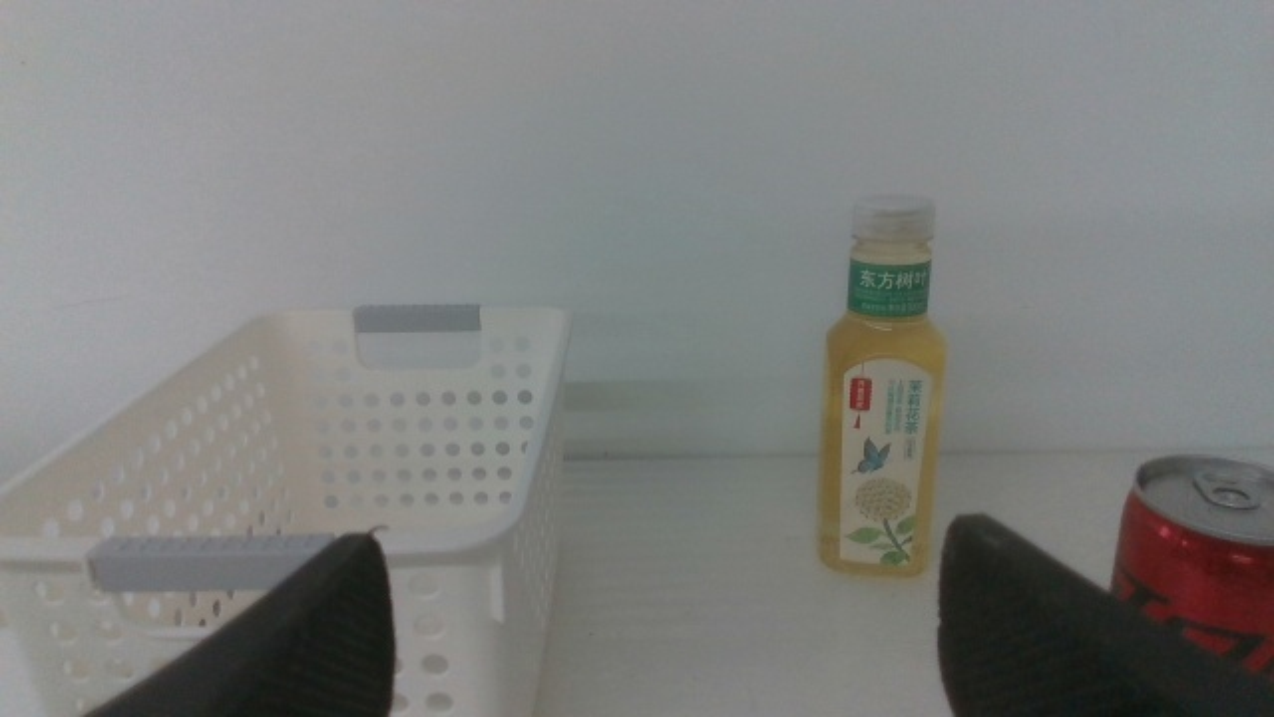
Input: Give the depth of the green label seen at <886, 285> relative to the camera.
A. 46 cm
B. 28 cm
Output: A
Input: Which is closer: the perforated white basket, the red soda can?
A. the perforated white basket
B. the red soda can
Output: B
Input: Measure longest side of the bottle.
A. 35 cm
B. 21 cm
Output: B
